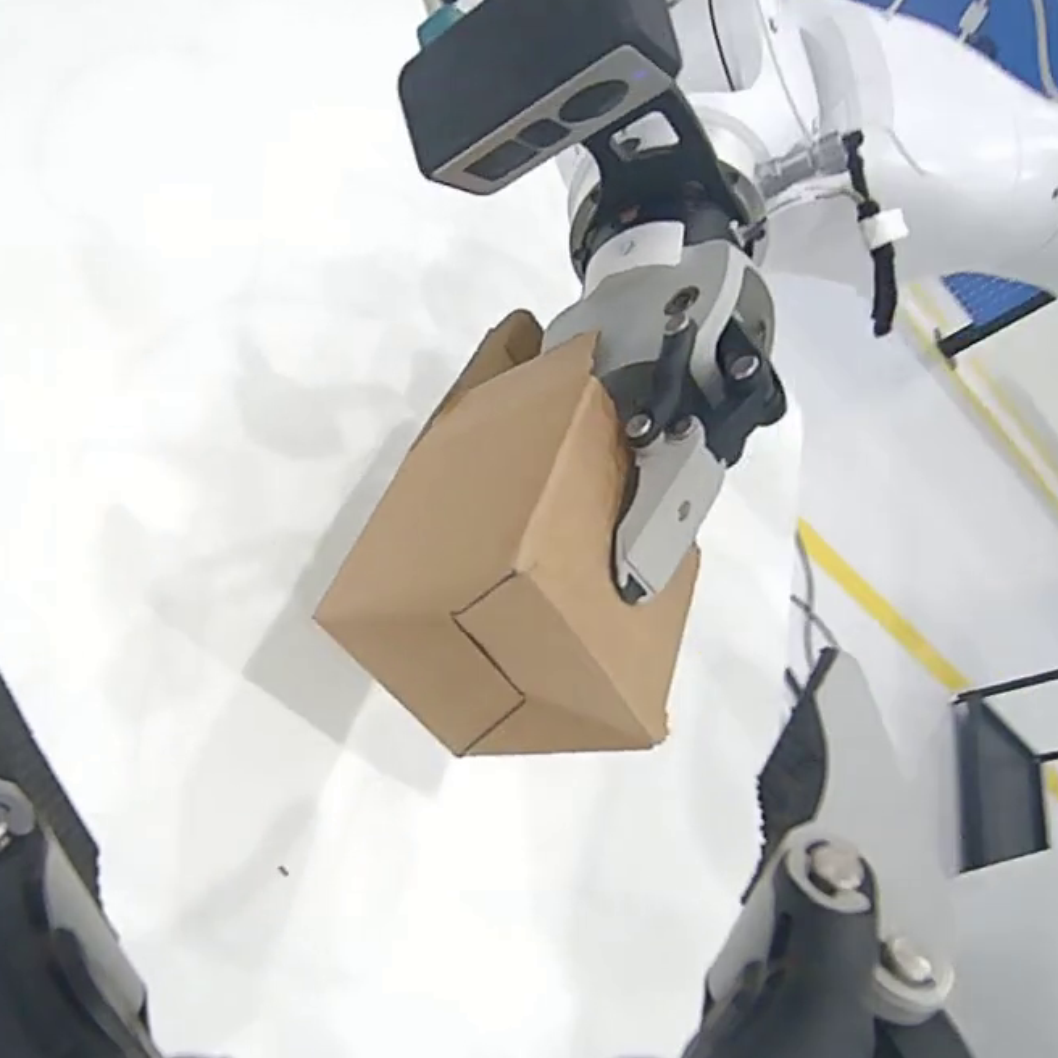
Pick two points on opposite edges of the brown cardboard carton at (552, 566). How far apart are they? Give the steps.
True span ≈ 10.9 cm
Edge pixels: (447, 746), (625, 443)
Span in pixels = √((625 − 447)² + (746 − 443)²) = 351 px
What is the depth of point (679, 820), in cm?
42.8
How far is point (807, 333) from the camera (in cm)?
231.9
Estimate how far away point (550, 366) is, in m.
0.248
